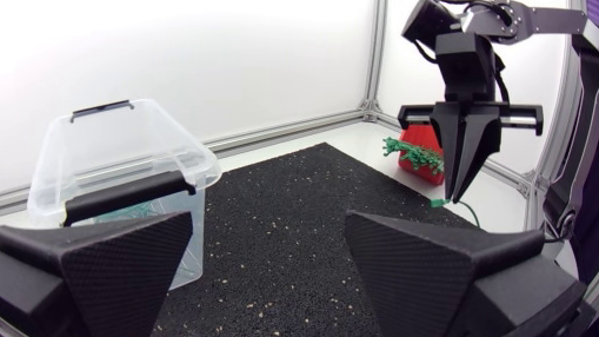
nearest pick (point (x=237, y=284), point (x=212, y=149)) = point (x=237, y=284)
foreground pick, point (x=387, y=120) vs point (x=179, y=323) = point (x=179, y=323)
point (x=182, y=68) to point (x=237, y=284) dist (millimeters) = 454
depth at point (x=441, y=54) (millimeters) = 195
